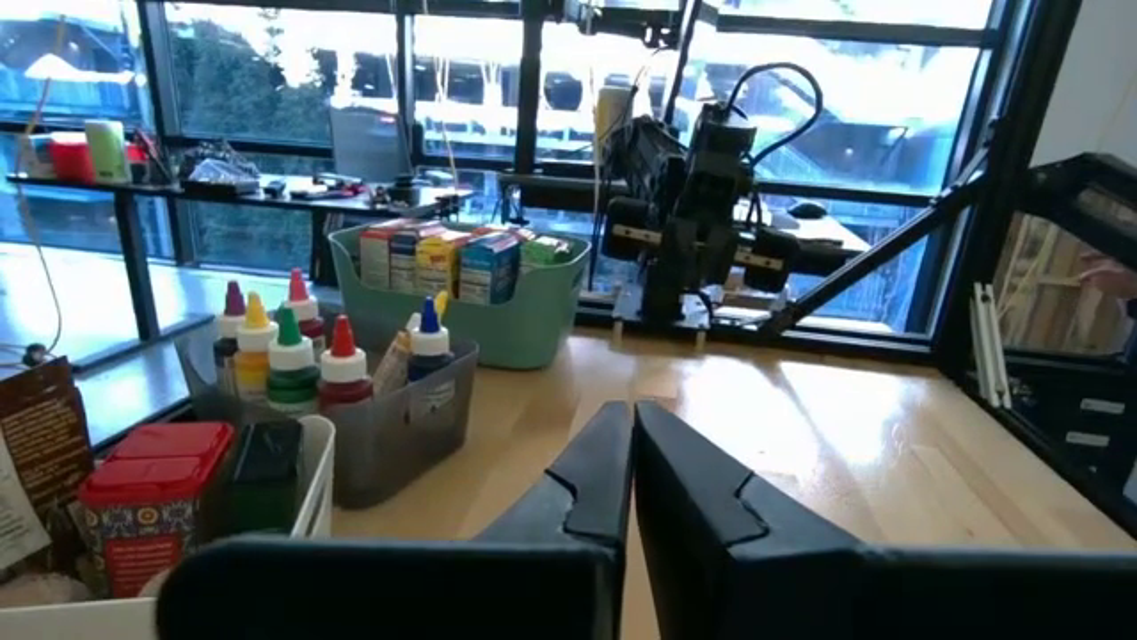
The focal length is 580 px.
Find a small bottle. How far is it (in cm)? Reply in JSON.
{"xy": [258, 329], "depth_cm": 40.0}
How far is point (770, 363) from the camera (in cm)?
69.2
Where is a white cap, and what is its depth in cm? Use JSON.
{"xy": [290, 356], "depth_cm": 37.3}
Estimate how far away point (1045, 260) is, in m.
2.816
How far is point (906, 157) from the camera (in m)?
2.924
